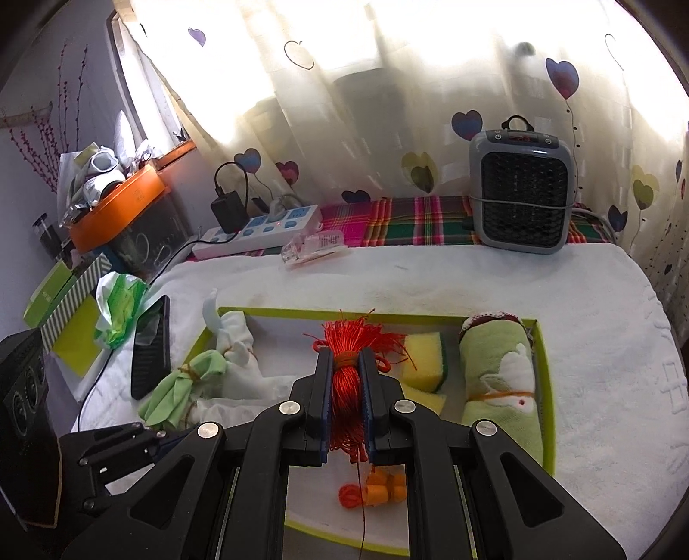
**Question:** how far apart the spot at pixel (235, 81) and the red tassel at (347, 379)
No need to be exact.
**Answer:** 454 mm

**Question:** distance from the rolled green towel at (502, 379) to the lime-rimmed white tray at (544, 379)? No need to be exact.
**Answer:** 38 mm

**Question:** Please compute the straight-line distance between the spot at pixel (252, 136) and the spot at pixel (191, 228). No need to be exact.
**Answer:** 342 mm

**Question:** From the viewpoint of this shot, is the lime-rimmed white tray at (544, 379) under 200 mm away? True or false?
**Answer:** True

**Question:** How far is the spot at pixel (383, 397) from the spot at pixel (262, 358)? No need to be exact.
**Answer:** 166 mm

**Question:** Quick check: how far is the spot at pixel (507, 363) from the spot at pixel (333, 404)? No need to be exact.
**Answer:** 95 mm

